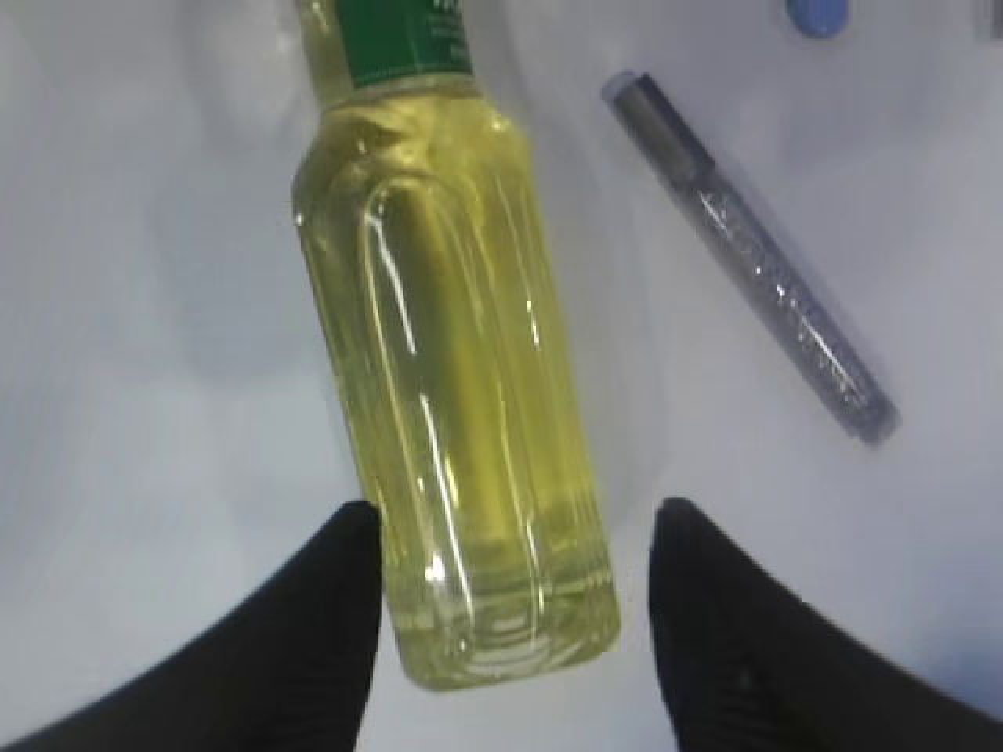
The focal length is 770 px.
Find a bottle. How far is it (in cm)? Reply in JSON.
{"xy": [419, 223], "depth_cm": 17.7}
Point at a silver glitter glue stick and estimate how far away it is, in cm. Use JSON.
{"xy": [709, 199], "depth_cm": 22.2}
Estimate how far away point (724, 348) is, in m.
0.24
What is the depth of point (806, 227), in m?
0.23
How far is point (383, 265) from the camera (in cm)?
17.9
